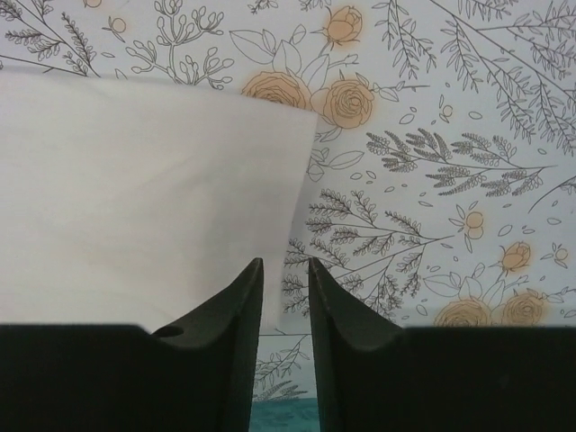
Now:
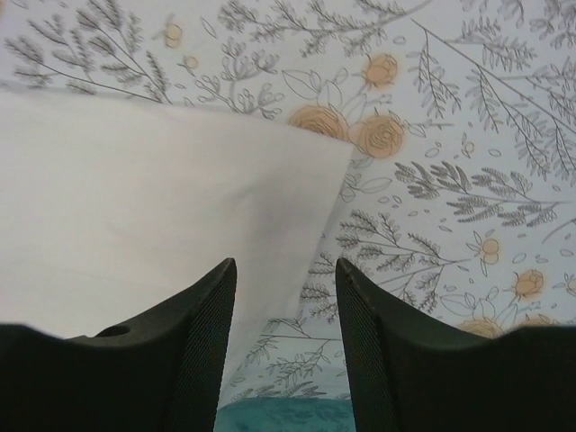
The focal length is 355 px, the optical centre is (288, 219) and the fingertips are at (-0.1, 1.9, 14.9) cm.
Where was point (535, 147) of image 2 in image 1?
[518, 106]
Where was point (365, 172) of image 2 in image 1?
[334, 145]
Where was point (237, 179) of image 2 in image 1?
[187, 163]
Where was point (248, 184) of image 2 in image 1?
[202, 169]
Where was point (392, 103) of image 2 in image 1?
[359, 64]
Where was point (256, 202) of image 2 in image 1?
[213, 190]
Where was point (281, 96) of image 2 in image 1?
[230, 62]
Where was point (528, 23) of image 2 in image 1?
out of view
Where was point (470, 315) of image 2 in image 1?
[456, 295]
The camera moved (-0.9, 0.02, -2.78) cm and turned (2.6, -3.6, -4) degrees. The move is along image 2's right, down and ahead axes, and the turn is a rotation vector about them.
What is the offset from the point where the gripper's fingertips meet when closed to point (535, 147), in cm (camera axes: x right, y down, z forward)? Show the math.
Same point in image 1: (518, 106)
Lens distortion: small
Corrected for the turn = (518, 106) rotated by (-2.6, 3.6, 4) degrees = (555, 136)
Shift in x = 555 - 535 = 20 px
Pixels from centre = 555 - 288 = 267 px
Depth = (focal length · move right - pixels from centre · move ahead) / shift = (355 · (-0.9) - 267 · (-2.78)) / 20 = (-319.5 - (-742.26)) / 20 = 422.76 / 20 = 21.1 cm
Right of the camera ≈ 14.9 cm
Down from the camera ≈ -4.4 cm
Offset = (right, down, depth) - fingertips = (14.9, -4.4, 21.1) - (-0.1, 1.9, 14.9) = (15.0, -6.3, 6.2) cm
Would the fingertips close on that exact spot? no
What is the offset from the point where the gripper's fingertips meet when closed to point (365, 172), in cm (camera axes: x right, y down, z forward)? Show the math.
Same point in image 1: (334, 145)
Lens distortion: small
Corrected for the turn = (334, 145) rotated by (-2.6, 3.6, 4) degrees = (361, 165)
Shift in y = 165 - 172 = -7 px, too small to triangulate
Depth ≈ 22.6 cm
Right of the camera = (x - centre x) · depth / focal length = (365 - 288) · 22.6 / 355 = 4.9 cm
Down from the camera = (y - centre y) · depth / focal length = (172 - 219) · 22.6 / 355 = -3.0 cm
Offset = (right, down, depth) - fingertips = (4.9, -3.0, 22.6) - (-0.1, 1.9, 14.9) = (5.0, -4.9, 7.7) cm
Would the fingertips close on that exact spot? no
